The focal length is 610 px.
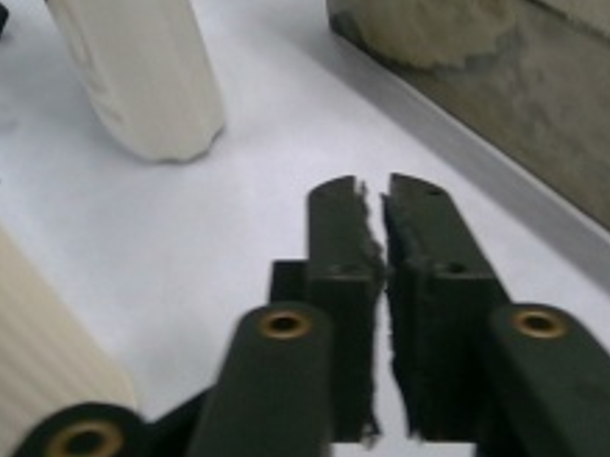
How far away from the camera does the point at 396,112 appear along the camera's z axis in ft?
0.91

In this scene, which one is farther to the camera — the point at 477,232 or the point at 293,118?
the point at 293,118

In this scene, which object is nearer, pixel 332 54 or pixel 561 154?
pixel 561 154

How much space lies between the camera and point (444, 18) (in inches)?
9.18

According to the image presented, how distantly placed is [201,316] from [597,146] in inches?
6.02

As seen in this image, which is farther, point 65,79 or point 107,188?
point 65,79

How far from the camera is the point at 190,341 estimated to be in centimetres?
22.3

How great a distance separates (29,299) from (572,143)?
0.18 meters

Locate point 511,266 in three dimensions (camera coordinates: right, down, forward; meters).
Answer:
(0.076, 0.014, 0.223)

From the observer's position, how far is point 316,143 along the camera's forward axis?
0.893 ft

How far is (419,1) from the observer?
0.24 metres

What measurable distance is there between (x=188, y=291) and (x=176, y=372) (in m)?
0.03

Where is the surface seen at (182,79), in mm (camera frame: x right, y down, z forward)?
(-50, -61, 247)

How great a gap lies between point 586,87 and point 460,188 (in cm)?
6.9

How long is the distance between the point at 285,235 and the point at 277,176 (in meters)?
0.03

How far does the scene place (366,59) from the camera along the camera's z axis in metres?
0.30

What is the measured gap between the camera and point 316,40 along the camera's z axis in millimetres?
316

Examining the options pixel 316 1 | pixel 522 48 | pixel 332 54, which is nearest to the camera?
pixel 522 48

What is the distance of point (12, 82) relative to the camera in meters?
0.33

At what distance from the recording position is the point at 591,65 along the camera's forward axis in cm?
18.5

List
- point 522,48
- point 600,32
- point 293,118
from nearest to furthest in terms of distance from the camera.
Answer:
point 600,32, point 522,48, point 293,118

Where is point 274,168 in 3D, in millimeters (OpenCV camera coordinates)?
(-13, -27, 266)
